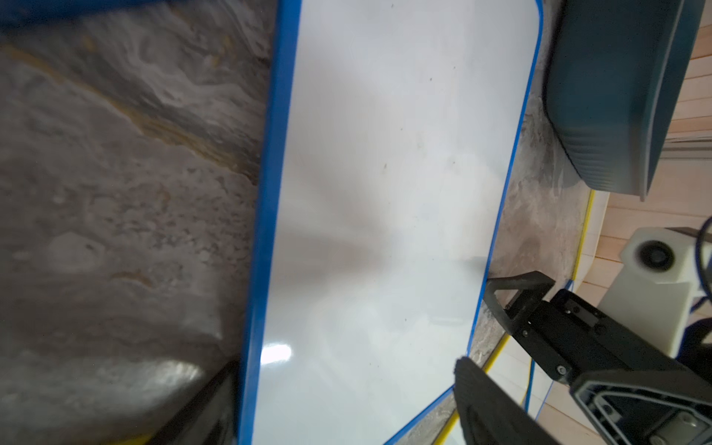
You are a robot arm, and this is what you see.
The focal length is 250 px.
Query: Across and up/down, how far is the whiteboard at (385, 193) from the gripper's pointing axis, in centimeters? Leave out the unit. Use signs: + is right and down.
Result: (1.7, -4.8)
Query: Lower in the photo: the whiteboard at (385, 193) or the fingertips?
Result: the fingertips
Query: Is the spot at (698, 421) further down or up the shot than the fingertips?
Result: down
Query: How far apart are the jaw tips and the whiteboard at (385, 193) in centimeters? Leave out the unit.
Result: 7.1
